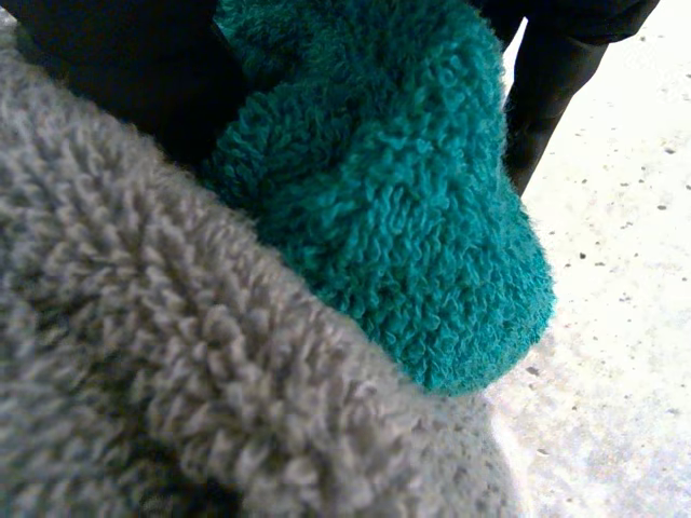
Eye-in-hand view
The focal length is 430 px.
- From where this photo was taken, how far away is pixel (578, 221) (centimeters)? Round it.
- Approximately 49 cm.
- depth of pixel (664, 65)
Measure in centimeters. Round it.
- Approximately 52 cm.
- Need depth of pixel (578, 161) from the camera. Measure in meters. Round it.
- I'd estimate 0.51 m.
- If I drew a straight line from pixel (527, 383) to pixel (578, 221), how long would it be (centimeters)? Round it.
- About 20 cm, straight-line.
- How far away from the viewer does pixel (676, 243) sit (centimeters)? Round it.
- Maybe 47 cm.
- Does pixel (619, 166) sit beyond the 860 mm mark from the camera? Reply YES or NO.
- NO
